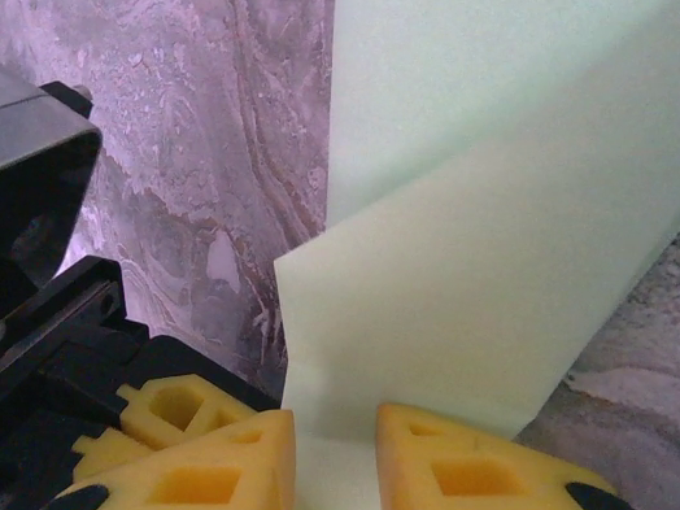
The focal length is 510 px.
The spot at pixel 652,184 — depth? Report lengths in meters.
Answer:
Approximately 0.067 meters.
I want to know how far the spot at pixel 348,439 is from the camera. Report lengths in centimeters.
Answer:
Approximately 10.7 centimeters.
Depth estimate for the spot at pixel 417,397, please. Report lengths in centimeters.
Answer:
Approximately 9.4 centimeters.
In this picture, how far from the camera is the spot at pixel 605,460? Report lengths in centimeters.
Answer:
Approximately 7.7 centimeters.
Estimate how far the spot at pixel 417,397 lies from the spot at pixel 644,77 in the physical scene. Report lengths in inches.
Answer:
Approximately 2.5 inches.
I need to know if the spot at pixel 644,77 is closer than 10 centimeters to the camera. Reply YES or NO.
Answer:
YES.
